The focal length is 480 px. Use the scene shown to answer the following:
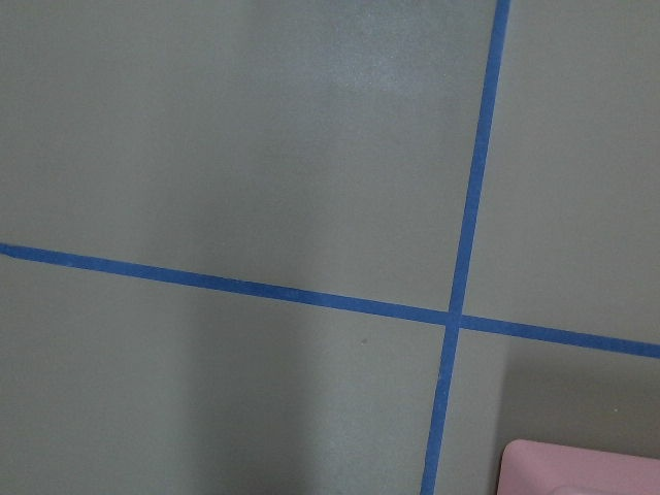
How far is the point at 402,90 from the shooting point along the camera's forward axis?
353 mm

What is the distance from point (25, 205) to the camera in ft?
1.18

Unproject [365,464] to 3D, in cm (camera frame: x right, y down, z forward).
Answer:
(2.5, 16.1, 35.1)

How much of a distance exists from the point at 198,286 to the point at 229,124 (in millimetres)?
123

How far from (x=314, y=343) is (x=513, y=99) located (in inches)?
9.15

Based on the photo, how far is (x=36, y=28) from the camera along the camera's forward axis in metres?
0.36

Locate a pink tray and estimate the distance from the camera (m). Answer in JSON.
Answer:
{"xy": [578, 469], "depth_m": 0.294}

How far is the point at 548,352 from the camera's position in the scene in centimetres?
34.9

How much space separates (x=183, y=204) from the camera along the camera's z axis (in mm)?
356

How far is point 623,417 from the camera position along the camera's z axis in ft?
1.14

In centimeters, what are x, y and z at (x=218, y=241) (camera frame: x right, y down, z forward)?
(-8.4, -0.3, 35.5)

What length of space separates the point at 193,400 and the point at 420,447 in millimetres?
171

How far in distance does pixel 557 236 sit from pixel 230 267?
0.793ft

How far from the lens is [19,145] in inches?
14.14

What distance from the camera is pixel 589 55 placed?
0.35 meters
